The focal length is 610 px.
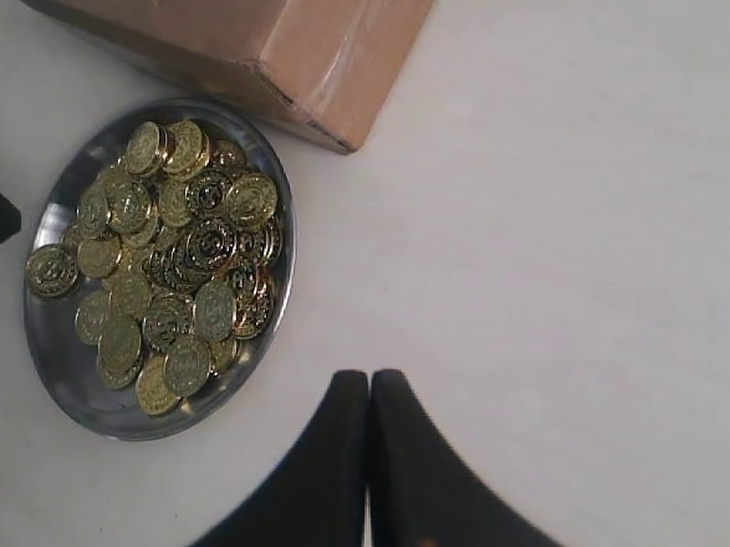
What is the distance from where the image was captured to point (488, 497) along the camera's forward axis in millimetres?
76

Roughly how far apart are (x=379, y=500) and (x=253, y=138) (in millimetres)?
299

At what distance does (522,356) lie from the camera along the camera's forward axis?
280mm

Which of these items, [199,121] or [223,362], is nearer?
[223,362]

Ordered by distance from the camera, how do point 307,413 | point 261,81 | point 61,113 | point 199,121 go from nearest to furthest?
point 261,81
point 307,413
point 199,121
point 61,113

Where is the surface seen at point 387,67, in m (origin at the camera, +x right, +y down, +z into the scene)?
(0.012, -0.107, 0.315)

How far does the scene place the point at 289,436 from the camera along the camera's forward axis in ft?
1.061

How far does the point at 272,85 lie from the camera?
254 millimetres

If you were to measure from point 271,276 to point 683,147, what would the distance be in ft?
0.701

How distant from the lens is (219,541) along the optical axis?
65mm

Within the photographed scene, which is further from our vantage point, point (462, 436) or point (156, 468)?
point (156, 468)

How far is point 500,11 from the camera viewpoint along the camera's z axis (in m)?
0.314

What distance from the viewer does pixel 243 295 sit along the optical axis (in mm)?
345

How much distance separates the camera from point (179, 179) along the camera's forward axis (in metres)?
0.381

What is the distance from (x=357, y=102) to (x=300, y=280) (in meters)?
0.101

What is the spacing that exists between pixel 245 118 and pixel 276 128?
0.073 ft

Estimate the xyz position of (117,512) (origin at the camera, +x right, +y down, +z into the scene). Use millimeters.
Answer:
(-142, 137, 361)

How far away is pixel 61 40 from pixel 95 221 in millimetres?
167

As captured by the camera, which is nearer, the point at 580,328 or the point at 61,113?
the point at 580,328

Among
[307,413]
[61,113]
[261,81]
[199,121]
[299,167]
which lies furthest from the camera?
[61,113]

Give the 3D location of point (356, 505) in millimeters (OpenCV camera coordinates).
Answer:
(-1, 28, 75)

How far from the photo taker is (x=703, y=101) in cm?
26.7

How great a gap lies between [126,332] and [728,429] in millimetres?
315
